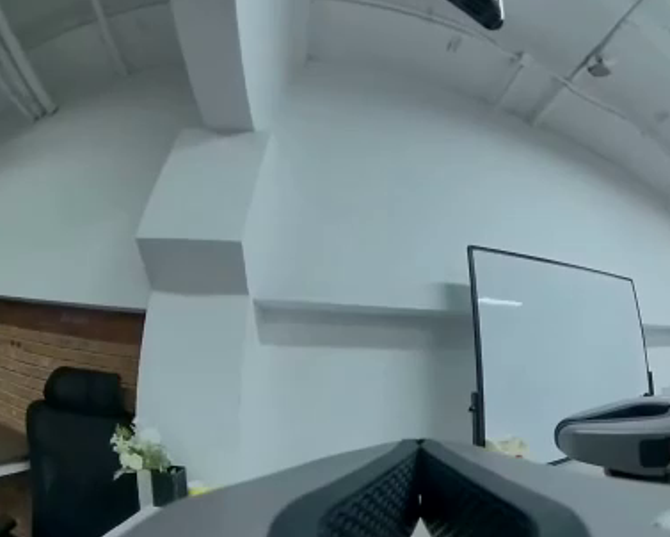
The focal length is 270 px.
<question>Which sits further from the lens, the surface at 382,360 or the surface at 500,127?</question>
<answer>surface at 500,127</answer>
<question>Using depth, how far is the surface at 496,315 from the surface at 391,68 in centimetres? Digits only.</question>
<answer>169.9</answer>
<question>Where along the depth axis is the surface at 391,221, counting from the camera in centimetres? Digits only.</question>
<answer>116.5</answer>
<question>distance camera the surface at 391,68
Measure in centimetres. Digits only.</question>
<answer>160.3</answer>
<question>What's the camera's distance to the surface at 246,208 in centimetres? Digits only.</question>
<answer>94.8</answer>
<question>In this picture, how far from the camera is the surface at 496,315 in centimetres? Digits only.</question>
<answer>85.9</answer>
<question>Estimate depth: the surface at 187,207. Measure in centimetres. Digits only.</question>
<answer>94.6</answer>
